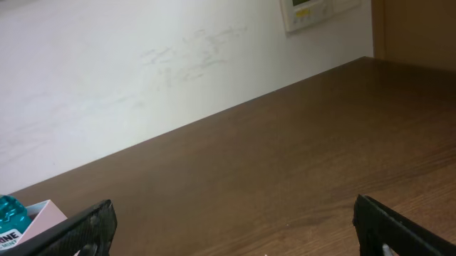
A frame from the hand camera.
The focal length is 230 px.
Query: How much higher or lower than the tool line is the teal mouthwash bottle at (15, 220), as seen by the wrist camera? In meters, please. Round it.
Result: Down: 0.14 meters.
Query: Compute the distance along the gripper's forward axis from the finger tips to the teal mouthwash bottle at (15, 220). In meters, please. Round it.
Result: About 0.13 meters.
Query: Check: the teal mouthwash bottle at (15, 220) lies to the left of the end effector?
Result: Yes.
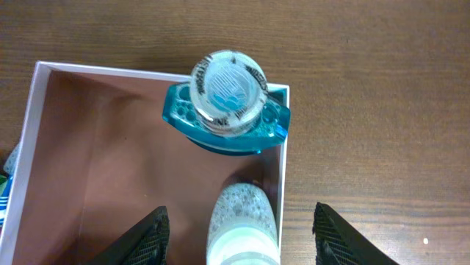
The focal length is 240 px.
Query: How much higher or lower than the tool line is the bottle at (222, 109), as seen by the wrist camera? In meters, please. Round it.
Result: Up: 0.04 meters.
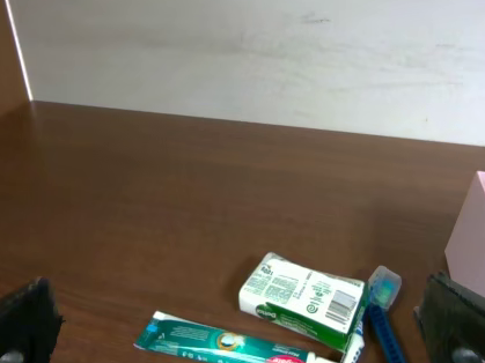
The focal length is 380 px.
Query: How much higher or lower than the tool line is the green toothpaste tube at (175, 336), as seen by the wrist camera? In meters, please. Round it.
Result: Down: 0.16 meters.
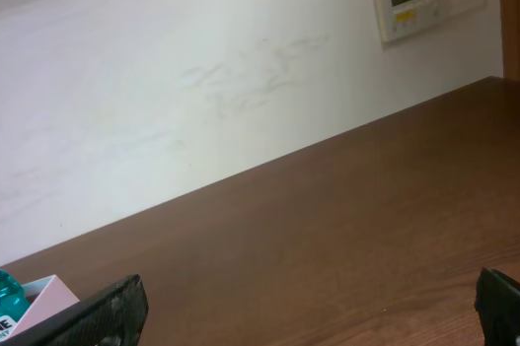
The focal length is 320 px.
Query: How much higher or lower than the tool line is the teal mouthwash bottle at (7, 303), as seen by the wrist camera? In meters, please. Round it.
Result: Down: 0.14 meters.
